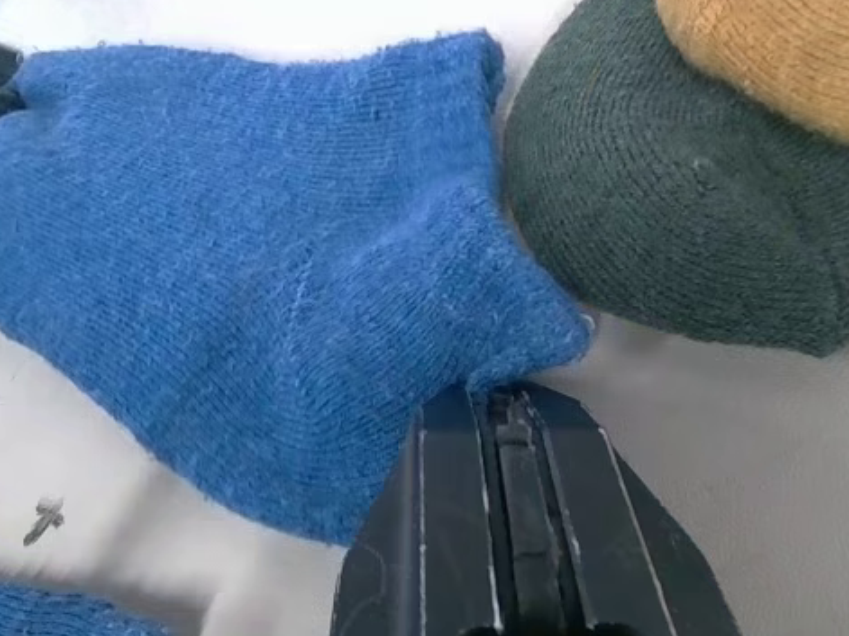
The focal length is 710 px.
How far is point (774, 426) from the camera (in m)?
0.09
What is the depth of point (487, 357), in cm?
9.0
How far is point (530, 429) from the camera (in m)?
0.08
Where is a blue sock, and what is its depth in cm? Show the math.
Position in the image: (260, 256)
Endpoints: (130, 429), (430, 41)
Apparent size = √((430 - 130)² + (429 - 41)²) = 490 px
Real size ≈ 8.0 cm
Distance = focal length × real size / apparent size = 710 × 8.0 / 490 = 11.6 cm
